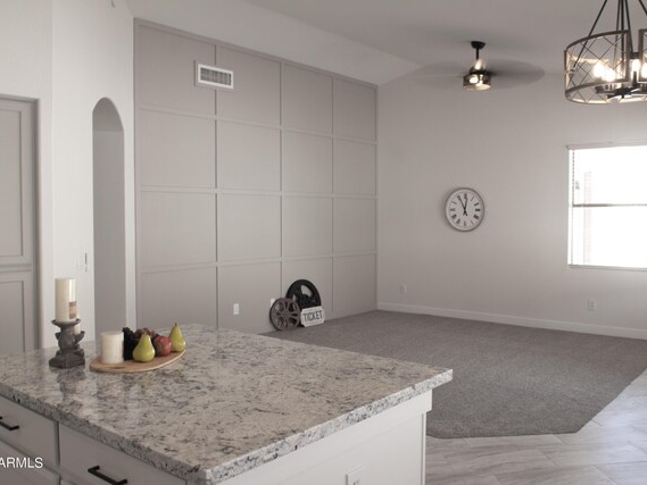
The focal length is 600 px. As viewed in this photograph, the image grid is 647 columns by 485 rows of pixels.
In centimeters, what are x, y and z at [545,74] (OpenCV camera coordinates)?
(265, -201, 722)

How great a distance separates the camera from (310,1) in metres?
5.64

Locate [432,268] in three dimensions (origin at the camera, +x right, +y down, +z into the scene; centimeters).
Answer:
(150, 36, 830)

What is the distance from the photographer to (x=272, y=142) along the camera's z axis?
7025 millimetres

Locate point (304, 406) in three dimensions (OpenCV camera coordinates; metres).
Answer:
(-0.05, 0.44, 1.63)

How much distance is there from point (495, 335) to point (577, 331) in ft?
3.49

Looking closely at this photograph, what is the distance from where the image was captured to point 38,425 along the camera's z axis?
1.72m

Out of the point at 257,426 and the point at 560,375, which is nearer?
the point at 257,426

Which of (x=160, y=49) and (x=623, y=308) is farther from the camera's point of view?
(x=623, y=308)

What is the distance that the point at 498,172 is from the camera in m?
7.69

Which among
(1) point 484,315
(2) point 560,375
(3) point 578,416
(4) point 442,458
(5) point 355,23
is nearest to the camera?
(4) point 442,458

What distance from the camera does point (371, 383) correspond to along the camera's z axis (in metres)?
1.86

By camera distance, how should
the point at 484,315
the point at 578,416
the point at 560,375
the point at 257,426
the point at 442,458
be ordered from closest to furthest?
the point at 257,426, the point at 442,458, the point at 578,416, the point at 560,375, the point at 484,315

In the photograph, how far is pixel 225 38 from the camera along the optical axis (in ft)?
20.6

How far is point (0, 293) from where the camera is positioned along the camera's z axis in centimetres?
380

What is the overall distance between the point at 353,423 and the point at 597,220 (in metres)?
6.36

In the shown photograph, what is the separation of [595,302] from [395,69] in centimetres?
392

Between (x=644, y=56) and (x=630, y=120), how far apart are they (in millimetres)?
4337

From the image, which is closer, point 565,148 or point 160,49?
point 160,49

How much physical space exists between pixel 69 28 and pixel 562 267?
5831 mm

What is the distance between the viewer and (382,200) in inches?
343

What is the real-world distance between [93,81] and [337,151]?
389 cm

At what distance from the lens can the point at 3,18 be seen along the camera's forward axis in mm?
3629
